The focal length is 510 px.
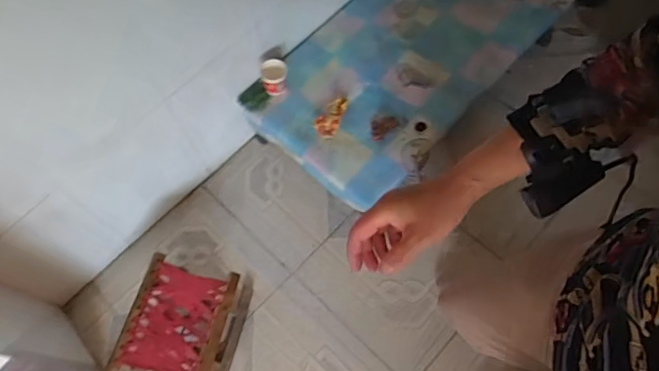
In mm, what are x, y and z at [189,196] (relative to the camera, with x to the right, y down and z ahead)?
(-405, 29, 1476)

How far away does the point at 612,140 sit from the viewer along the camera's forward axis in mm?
434

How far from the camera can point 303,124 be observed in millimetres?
1279

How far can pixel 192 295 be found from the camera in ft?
3.910

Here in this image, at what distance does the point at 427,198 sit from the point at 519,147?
9.1cm

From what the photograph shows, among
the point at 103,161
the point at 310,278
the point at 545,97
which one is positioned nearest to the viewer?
the point at 545,97

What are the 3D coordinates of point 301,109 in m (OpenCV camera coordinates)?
(-0.073, -0.194, 1.302)

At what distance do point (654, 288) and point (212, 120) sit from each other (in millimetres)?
1206

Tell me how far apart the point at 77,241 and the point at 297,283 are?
0.552m

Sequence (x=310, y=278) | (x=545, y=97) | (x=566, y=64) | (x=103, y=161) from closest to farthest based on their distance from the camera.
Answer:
1. (x=545, y=97)
2. (x=103, y=161)
3. (x=310, y=278)
4. (x=566, y=64)

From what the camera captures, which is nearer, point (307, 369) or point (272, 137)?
point (307, 369)

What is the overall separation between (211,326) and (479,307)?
635 mm

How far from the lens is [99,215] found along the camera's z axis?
127.1 centimetres

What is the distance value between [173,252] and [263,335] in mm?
343

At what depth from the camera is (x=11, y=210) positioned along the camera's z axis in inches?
42.25

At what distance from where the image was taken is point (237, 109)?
1411mm

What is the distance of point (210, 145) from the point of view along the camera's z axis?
143.3cm

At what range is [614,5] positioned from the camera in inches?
62.99

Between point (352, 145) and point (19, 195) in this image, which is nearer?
point (19, 195)

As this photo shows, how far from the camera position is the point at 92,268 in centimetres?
131.9

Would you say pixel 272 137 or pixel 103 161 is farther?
pixel 272 137

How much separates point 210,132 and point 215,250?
0.321 m

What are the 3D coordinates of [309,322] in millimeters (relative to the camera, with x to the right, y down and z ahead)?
(-51, 333, 1280)
